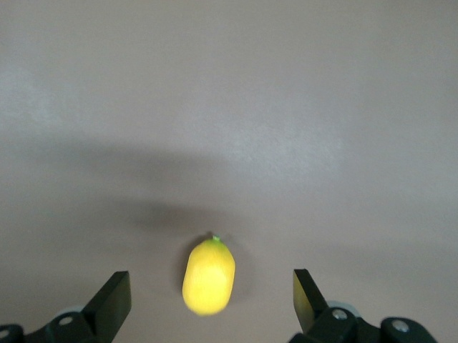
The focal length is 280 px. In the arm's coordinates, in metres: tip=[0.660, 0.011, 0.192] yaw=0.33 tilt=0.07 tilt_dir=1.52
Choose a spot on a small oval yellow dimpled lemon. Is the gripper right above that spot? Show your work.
Small oval yellow dimpled lemon: at (210, 269)
Where the gripper would land: (217, 210)
Gap right in the picture ≈ -0.007 m
Gap up in the picture ≈ -0.054 m
Picture right, in the arm's axes = (cos(yaw), sin(yaw)) = (cos(0.33), sin(0.33)) = (0.946, 0.324)
Picture up, in the arm's axes = (-sin(yaw), cos(yaw)) = (-0.324, 0.946)
Move = gap right * picture right + gap up * picture up = -0.007 * (0.946, 0.324) + (-0.054) * (-0.324, 0.946) = (0.011, -0.053) m
Goal = tip + move = (0.660, 0.011) + (0.011, -0.053) = (0.671, -0.042) m
Distance to move = sqrt(0.011^2 + (-0.053)^2) = 0.054 m
Lined up (within 0.02 m)? 0.054 >= 0.02, so no
